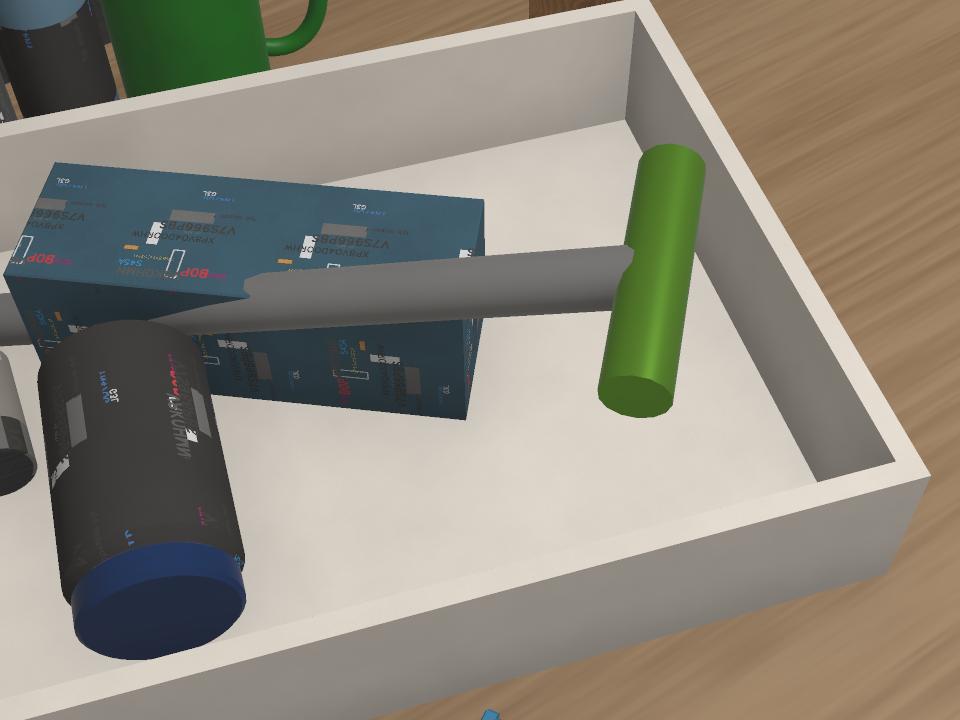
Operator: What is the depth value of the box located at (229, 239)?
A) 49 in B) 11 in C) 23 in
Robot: C) 23 in
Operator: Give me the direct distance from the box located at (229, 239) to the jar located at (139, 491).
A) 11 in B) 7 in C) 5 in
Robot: C) 5 in
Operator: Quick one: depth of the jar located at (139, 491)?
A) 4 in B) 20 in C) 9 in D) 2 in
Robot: B) 20 in
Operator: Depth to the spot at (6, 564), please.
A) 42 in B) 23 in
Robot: B) 23 in
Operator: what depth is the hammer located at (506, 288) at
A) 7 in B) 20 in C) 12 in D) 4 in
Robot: B) 20 in
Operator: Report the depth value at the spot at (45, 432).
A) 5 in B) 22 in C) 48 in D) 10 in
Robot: B) 22 in
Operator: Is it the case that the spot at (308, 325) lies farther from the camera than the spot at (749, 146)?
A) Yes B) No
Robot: B) No
